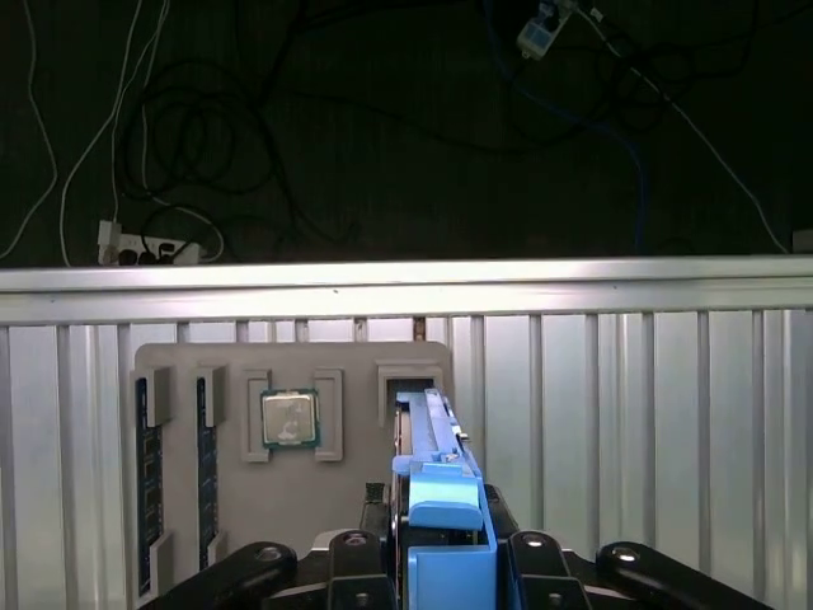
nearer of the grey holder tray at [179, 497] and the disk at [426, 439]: disk
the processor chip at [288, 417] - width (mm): 35
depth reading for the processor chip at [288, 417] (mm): 320
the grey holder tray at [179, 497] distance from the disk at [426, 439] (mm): 229
